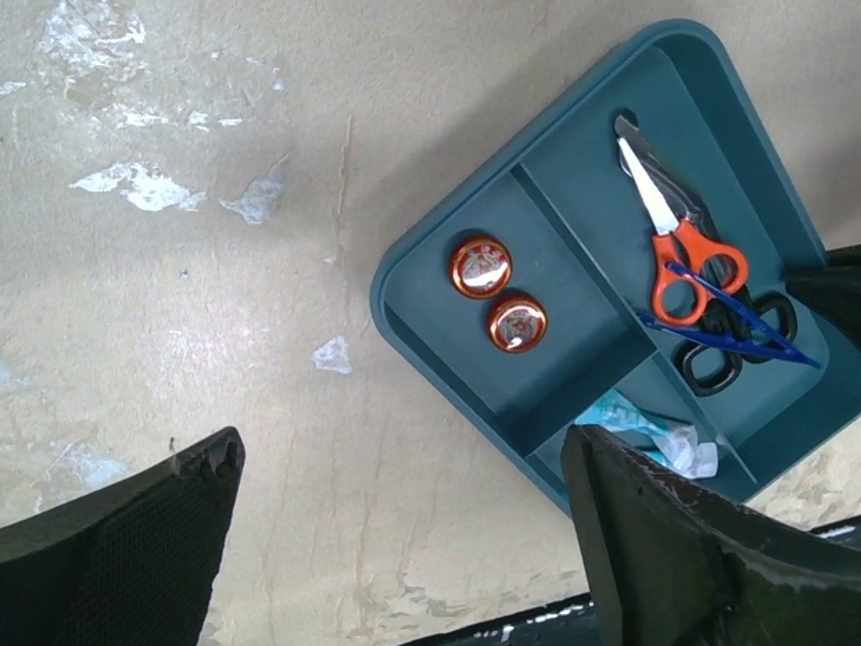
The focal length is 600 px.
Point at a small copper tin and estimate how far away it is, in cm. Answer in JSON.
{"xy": [479, 264], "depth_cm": 23.6}
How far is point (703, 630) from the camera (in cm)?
8.2
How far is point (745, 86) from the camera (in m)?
0.240
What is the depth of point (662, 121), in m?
0.237
